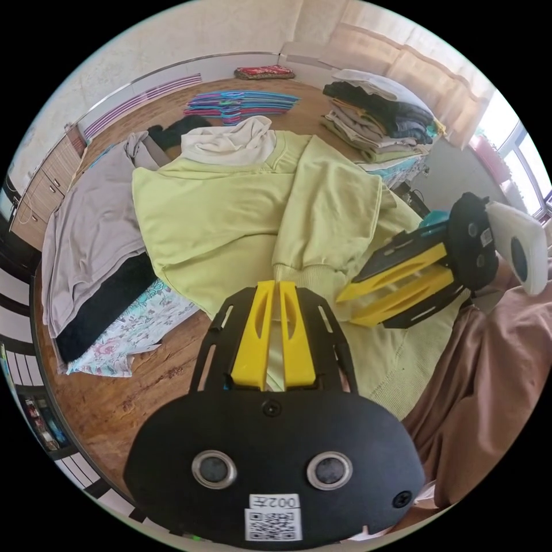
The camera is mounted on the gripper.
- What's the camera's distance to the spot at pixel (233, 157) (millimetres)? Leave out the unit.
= 344
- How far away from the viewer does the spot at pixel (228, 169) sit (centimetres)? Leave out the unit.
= 34.2
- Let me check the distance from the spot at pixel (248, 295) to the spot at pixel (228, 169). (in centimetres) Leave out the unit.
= 39.0
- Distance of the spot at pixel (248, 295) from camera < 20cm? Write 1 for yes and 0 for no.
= 1
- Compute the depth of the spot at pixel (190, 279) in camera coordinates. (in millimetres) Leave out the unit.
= 234
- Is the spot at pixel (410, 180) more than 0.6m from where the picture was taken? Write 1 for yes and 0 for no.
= 1
